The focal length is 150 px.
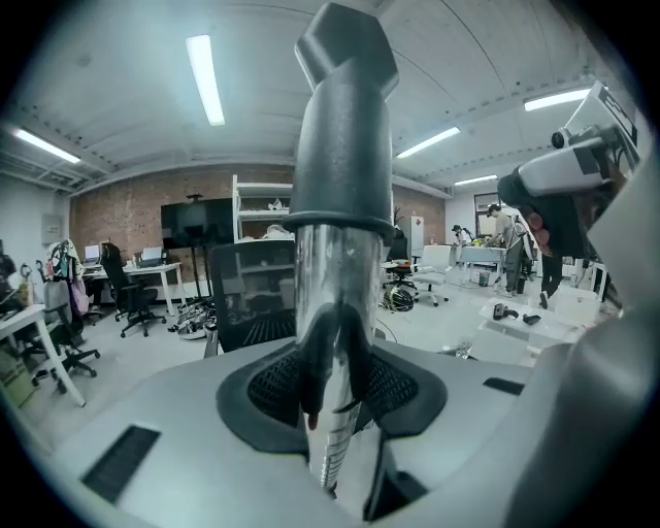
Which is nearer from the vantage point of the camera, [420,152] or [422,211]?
[420,152]

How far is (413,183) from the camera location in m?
4.087

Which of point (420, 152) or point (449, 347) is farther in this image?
point (420, 152)

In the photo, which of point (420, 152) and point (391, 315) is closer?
point (391, 315)

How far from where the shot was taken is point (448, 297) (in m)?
2.459

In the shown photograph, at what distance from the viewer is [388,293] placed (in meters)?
2.231

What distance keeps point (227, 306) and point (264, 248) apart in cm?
31.8

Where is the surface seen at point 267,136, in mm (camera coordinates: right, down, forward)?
(-1152, -2351, 2363)

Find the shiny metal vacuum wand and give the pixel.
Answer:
[330, 308]

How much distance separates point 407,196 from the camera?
4533 millimetres

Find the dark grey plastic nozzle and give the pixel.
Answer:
[344, 134]

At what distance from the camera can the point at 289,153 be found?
304.7cm

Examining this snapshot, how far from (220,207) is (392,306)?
3124 millimetres

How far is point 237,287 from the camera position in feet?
2.024

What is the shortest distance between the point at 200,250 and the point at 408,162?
5.241m

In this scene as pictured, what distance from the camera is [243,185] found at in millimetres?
2135

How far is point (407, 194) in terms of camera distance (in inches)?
178.20

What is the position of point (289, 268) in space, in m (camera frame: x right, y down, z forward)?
(-0.198, 0.033, 0.762)

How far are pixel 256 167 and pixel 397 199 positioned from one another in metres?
3.881
